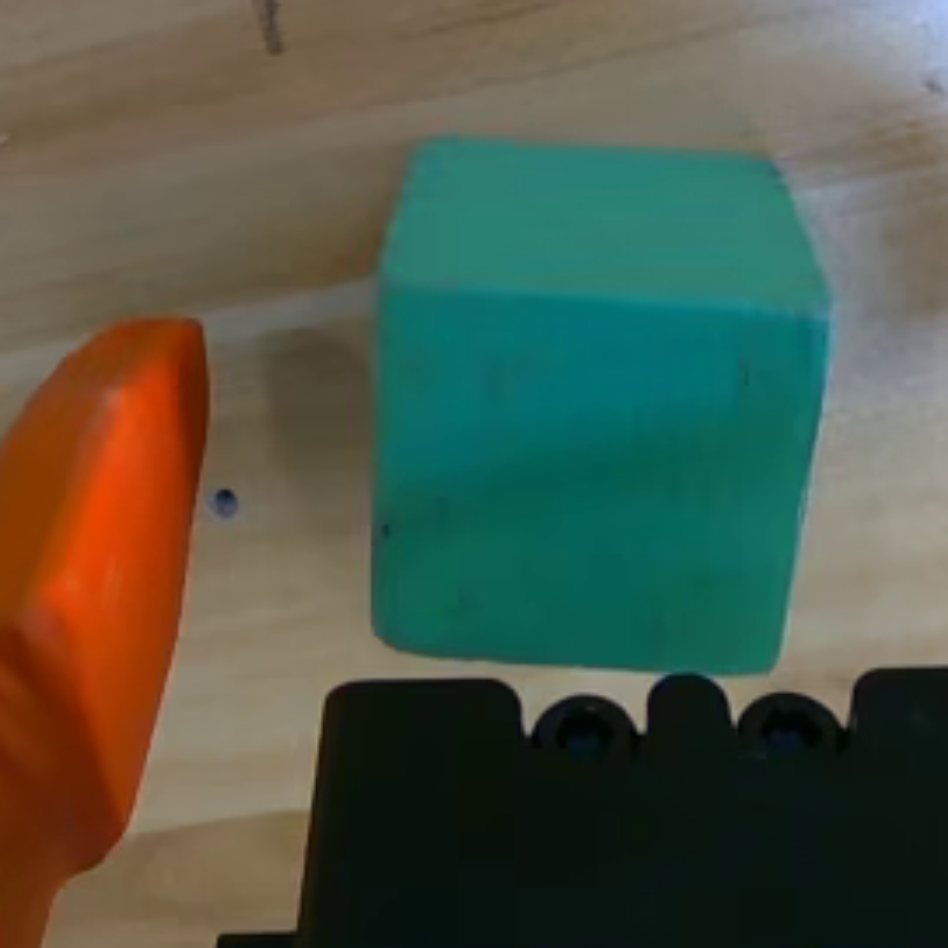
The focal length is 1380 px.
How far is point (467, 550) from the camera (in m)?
0.129
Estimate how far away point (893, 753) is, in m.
0.074
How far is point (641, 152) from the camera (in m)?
0.155
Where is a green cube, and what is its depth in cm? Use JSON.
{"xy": [592, 404], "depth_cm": 12.2}
